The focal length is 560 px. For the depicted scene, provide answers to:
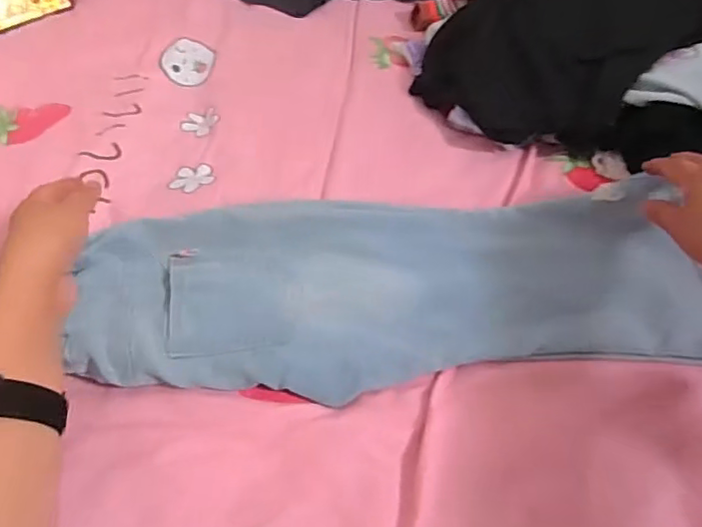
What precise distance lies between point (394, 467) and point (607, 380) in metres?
0.189

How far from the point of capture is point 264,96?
0.664 meters

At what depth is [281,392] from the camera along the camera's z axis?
451 mm

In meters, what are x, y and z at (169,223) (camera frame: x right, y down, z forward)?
(-0.167, -0.038, 0.507)

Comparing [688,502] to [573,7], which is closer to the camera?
[688,502]

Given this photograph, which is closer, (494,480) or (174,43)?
(494,480)

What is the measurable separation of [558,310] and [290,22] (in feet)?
1.731

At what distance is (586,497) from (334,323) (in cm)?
23.0

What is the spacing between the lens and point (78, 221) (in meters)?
0.392

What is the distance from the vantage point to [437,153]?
59.6 centimetres

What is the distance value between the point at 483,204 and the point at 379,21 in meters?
0.344

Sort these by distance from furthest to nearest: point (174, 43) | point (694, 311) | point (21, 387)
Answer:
point (174, 43), point (694, 311), point (21, 387)

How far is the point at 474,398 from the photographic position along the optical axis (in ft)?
1.542

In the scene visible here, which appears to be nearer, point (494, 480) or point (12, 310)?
point (12, 310)

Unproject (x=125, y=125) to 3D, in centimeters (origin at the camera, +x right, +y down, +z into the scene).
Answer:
(-25.2, -15.5, 61.0)

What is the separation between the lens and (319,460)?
1.396 ft

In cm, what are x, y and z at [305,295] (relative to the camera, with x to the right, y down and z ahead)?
(-4.1, 2.7, 48.8)

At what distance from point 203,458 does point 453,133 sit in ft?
1.372

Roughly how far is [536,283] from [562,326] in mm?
42

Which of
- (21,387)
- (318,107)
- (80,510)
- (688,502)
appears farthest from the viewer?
(318,107)

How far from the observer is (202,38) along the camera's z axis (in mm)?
724

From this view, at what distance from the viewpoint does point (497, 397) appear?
472 mm

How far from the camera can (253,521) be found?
0.397 meters
